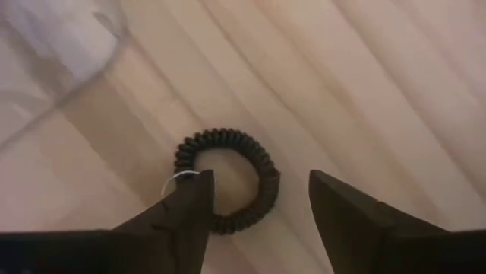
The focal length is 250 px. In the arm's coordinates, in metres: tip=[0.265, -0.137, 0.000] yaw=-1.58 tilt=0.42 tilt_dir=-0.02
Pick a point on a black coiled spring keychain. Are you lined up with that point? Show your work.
Black coiled spring keychain: pixel (227, 179)
Spot straight below the gripper: (260, 175)
Error right in the picture ≈ -0.017 m
Error up in the picture ≈ -0.002 m
Picture right, in the arm's axes = (cos(yaw), sin(yaw)) = (cos(-1.58), sin(-1.58)) = (-0.009, -1.000)
Picture up, in the arm's axes = (-sin(yaw), cos(yaw)) = (1.000, -0.009)
Move = error right × picture right + error up × picture up = -0.017 × (-0.009, -1.000) + (-0.002) × (1.000, -0.009) = (-0.002, 0.017) m
New position = tip + move = (0.265, -0.137) + (-0.002, 0.017) = (0.263, -0.120) m
Distance to move = √((-0.002)² + 0.017²) = 0.017 m
Lined up (within 0.02 m)? 0.017 < 0.02, so yes
